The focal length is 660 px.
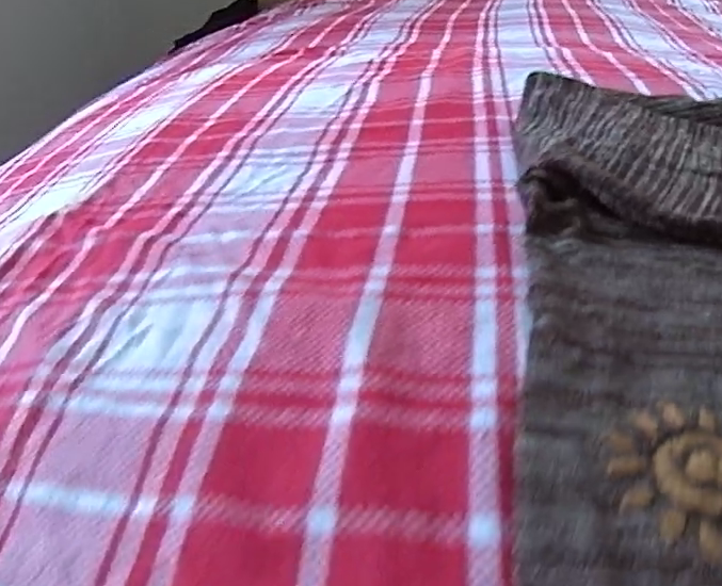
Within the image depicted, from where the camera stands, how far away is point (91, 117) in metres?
0.628

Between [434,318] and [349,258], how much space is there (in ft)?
0.197

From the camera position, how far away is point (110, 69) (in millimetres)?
1838

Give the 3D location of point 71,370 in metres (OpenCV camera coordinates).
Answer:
(-0.111, 0.022, 0.232)

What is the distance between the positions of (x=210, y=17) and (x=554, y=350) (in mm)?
1872

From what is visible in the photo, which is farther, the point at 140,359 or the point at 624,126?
the point at 624,126

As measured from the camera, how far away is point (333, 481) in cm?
16.6

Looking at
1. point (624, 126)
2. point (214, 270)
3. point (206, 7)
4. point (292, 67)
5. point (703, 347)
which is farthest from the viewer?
point (206, 7)

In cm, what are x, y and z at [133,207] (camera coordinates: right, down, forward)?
(-13.4, -5.5, 36.7)

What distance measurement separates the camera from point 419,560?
0.459 feet

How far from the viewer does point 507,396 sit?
0.605ft

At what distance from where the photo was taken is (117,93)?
0.758 m

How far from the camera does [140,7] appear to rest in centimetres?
189.0

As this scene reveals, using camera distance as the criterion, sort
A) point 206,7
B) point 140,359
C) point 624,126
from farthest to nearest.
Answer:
point 206,7
point 624,126
point 140,359

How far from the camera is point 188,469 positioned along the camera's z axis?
0.584ft

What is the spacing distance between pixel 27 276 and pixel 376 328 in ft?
0.670

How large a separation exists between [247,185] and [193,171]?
57 millimetres

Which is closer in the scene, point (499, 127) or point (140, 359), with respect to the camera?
point (140, 359)

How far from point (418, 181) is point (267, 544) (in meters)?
0.230

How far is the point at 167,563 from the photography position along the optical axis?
0.496ft

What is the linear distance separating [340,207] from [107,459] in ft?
0.580

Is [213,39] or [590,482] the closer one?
[590,482]

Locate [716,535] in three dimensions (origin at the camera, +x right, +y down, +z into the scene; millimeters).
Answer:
(81, 54, 127)
